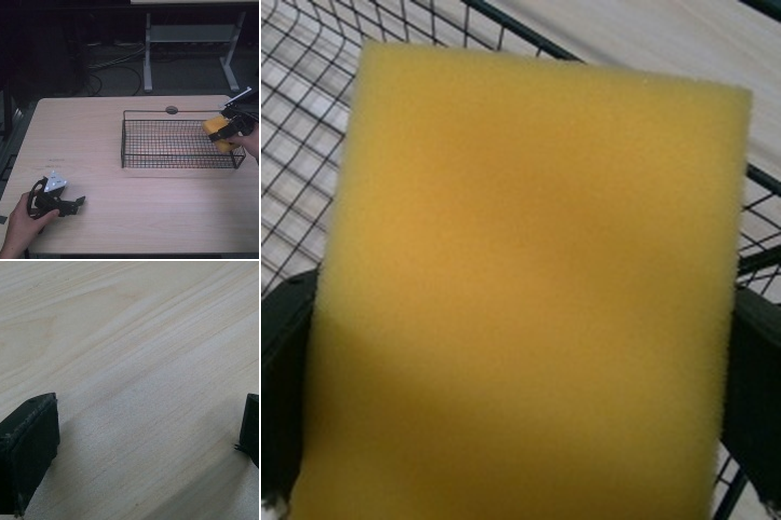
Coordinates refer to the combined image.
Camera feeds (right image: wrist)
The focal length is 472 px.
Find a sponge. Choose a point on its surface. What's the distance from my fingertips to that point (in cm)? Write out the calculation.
Where the fingertips would meet: pixel (496, 295), depth ≈ 11.2 cm
Sponge: pixel (533, 293), depth ≈ 6.8 cm
Forward = object depth − fingertip depth = 6.8 − 11.2 = -4.4 cm
Right of the fingertips ≈ 0.2 cm
Down from the fingertips ≈ -0.4 cm
Distance = √(forward² + right² + down²) = √((-4.4)² + 0.2² + (-0.4)²) = 4.4 cm
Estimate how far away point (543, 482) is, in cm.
6.7
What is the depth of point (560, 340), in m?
0.068
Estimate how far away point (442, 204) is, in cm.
7.0
